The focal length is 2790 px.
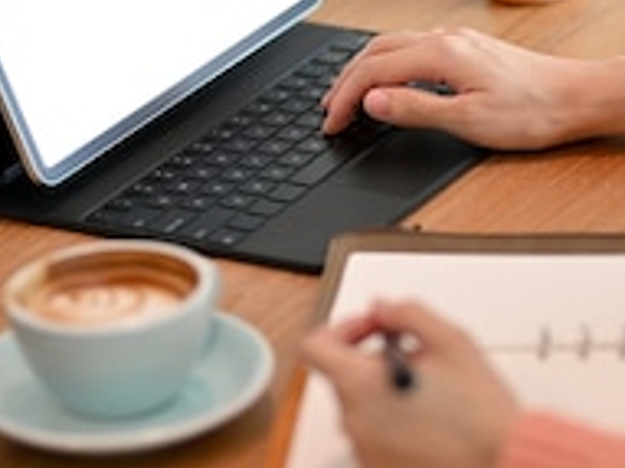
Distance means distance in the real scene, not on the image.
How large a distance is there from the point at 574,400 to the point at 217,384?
0.17 metres

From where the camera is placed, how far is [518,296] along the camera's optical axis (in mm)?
1425

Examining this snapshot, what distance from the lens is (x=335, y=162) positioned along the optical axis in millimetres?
1615

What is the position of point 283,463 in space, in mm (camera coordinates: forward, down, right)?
(1296, 106, -13)

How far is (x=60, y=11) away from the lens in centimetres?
160

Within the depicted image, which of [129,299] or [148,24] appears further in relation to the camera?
[148,24]

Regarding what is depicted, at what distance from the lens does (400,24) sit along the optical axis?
1.80 m

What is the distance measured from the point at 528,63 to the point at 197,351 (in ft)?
1.28

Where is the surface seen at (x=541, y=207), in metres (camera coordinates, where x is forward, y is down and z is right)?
(1.55, -0.01, 0.13)

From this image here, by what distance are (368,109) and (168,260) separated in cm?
32

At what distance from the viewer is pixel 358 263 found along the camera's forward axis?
4.82 ft

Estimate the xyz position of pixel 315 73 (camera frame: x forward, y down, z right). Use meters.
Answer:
(1.73, -0.10, 0.00)

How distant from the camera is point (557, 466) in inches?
47.9

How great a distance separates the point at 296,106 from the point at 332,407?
393 millimetres

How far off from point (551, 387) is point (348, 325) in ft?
0.35

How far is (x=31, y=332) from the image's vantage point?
1.29m

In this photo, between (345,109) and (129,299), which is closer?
(129,299)

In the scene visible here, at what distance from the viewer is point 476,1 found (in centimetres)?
183

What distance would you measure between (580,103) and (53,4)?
31 cm

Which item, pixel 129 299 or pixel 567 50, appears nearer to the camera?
pixel 129 299

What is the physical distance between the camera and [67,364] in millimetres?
1289
